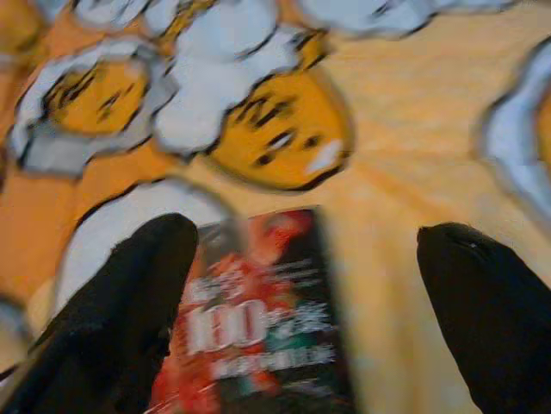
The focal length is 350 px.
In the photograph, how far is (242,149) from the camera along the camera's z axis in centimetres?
27.9

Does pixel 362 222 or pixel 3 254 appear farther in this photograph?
pixel 3 254

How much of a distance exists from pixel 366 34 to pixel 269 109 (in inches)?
4.83

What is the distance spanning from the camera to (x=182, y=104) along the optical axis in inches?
12.68

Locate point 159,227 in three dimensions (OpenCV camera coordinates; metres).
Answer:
(-0.030, 0.005, 0.088)

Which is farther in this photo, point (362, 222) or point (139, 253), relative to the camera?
point (362, 222)

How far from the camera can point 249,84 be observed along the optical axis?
31.9 cm

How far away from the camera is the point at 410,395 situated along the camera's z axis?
17.7 centimetres

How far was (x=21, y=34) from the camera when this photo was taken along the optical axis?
44.0cm

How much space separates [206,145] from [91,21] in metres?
0.308

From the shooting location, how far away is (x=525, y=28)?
11.85 inches

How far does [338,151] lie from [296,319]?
12.6cm

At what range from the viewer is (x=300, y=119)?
0.285 metres

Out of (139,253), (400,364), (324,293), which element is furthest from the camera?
(324,293)

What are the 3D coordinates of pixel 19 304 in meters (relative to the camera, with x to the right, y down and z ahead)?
(-0.180, 0.067, 0.240)

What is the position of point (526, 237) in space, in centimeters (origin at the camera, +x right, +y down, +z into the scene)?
(14.5, 1.7, 20.5)

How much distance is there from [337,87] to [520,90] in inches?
5.34

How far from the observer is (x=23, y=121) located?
356 mm

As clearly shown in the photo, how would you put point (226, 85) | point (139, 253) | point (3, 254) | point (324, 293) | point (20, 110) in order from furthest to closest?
point (20, 110) → point (226, 85) → point (3, 254) → point (324, 293) → point (139, 253)

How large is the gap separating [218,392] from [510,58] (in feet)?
1.061

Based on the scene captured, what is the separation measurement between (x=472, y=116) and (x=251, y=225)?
0.583 feet

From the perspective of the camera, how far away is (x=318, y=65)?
31.3 cm

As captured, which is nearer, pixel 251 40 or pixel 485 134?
pixel 485 134
